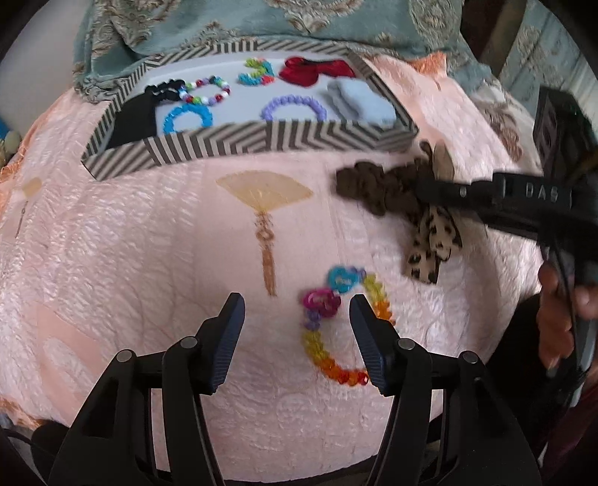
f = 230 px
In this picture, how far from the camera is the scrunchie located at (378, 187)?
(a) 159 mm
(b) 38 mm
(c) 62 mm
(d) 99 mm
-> a
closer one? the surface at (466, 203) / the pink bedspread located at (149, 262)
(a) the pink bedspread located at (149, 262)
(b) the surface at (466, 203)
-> b
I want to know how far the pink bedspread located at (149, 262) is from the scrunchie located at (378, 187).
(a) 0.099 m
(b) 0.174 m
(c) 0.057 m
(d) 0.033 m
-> b
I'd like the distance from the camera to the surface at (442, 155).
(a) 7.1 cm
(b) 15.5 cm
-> b
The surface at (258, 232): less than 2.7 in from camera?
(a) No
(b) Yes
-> a
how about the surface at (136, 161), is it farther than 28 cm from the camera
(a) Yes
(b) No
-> b
